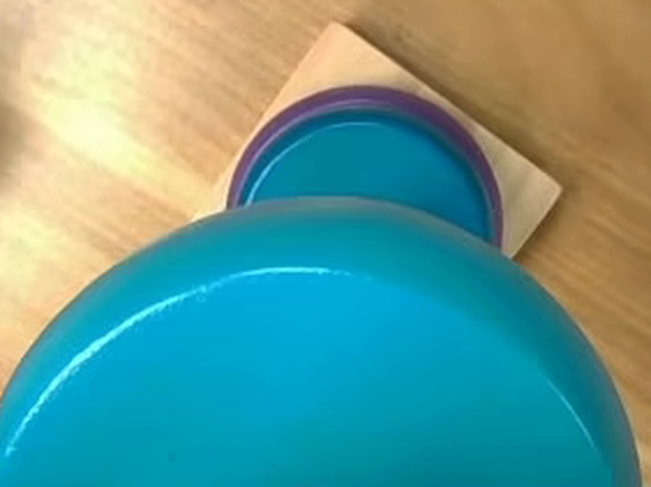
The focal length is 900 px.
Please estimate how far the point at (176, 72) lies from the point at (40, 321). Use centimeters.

~9.6 centimeters

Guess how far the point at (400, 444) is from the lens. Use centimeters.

~7.5 centimeters

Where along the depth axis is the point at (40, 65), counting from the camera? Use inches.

~11.1 inches

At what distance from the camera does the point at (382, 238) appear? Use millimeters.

~75 millimeters

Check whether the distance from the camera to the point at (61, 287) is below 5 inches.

No

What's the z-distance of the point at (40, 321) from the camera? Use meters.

~0.300 meters

